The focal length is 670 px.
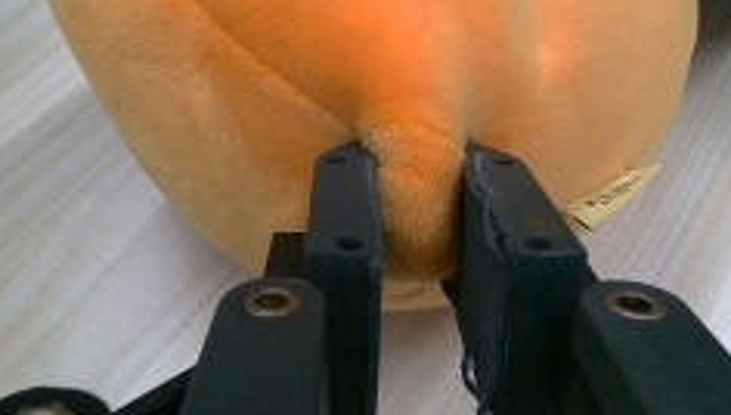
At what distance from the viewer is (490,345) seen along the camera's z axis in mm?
83

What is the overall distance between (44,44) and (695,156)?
209 millimetres

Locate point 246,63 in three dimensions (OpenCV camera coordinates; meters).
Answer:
(-0.018, -0.022, 0.101)

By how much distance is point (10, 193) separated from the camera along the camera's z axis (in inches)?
7.41

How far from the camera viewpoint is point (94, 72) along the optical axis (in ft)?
0.411

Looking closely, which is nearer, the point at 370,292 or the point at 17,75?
the point at 370,292

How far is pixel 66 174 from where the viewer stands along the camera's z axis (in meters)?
0.191

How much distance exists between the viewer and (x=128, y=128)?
0.132m

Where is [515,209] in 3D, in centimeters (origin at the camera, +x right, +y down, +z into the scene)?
(1.9, 0.0, 8.5)

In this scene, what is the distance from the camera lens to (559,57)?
4.09 inches

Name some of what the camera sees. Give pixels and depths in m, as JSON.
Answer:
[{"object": "small label", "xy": [614, 199], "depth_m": 0.138}]

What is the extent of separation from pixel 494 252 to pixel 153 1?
0.208 feet

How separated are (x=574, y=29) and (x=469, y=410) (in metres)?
0.091

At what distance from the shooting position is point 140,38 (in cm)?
10.8

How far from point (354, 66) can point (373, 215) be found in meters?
0.024

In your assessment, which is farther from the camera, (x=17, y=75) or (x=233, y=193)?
(x=17, y=75)

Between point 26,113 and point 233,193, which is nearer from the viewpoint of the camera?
point 233,193

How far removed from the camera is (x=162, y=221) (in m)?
0.183
